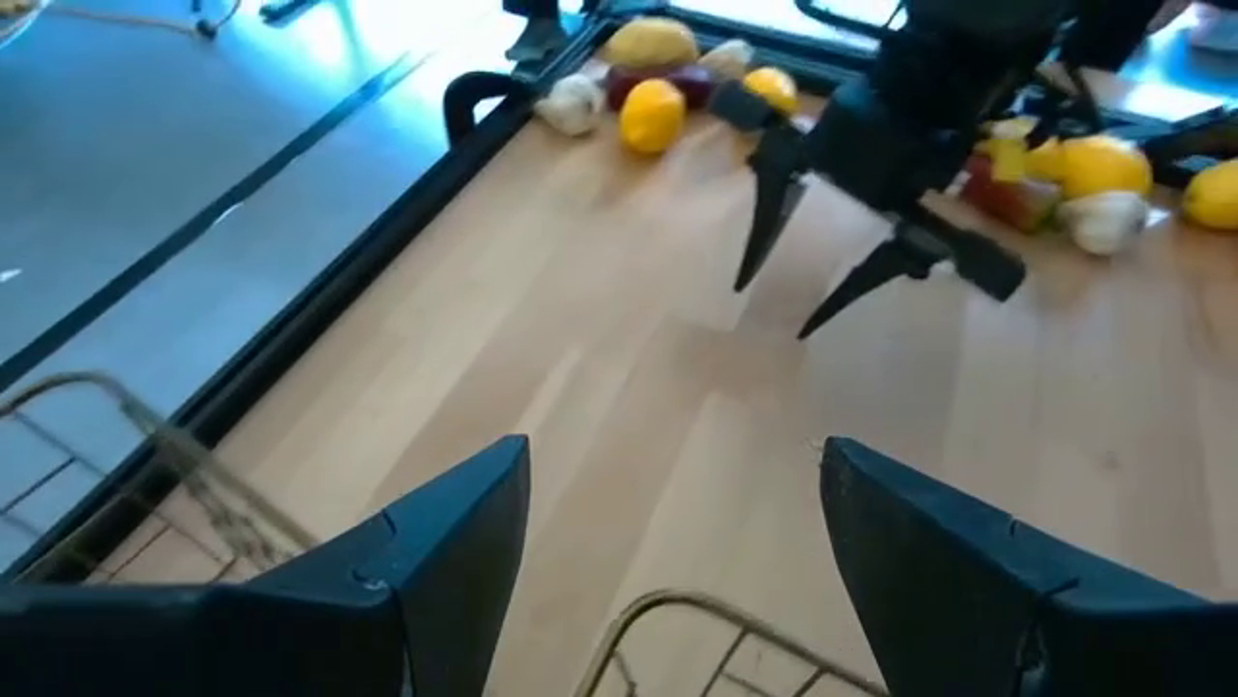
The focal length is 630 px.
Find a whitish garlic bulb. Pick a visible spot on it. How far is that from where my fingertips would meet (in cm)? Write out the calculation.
Where the fingertips would meet: pixel (682, 464), depth: about 11.0 cm
Whitish garlic bulb: pixel (569, 107), depth: about 51.3 cm
Forward = object depth - fingertip depth = 51.3 - 11.0 = 40.3 cm
Right of the fingertips: about -5.5 cm
Down from the fingertips: about -22.2 cm
Total distance = sqrt(forward^2 + right^2 + down^2) = sqrt(40.3^2 + (-5.5)^2 + (-22.2)^2) = 46.3 cm
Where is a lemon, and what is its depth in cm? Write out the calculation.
Pixel: (1209, 196)
Edges: (1209, 169), (1209, 225)
Apparent span = 225 - 169 = 56 px
Actual span: about 4.3 cm
Distance from the camera = focal length * actual span / apparent span = 630 * 4.3 / 56 = 48.4 cm
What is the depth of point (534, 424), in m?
0.369
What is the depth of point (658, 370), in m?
0.395
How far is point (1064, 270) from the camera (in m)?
0.458
